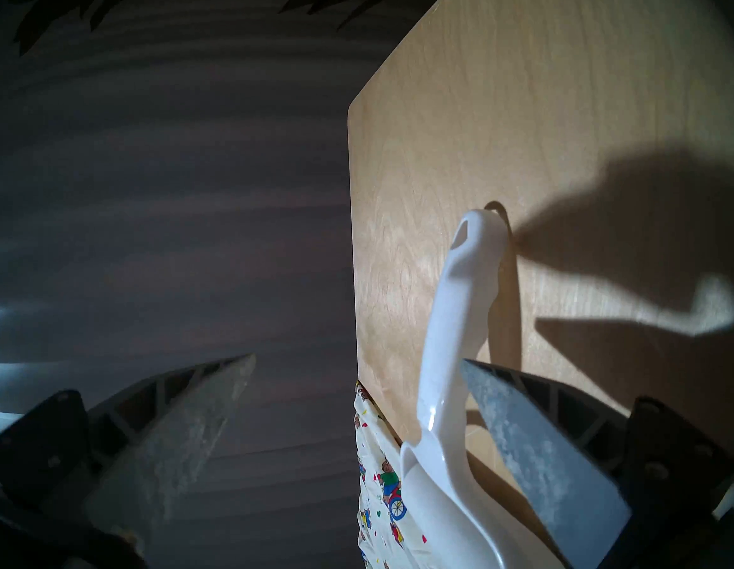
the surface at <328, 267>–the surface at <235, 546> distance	136.8 cm
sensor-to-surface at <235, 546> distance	121.5 cm
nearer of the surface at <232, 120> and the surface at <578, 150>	the surface at <578, 150>
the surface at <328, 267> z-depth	103.3 cm
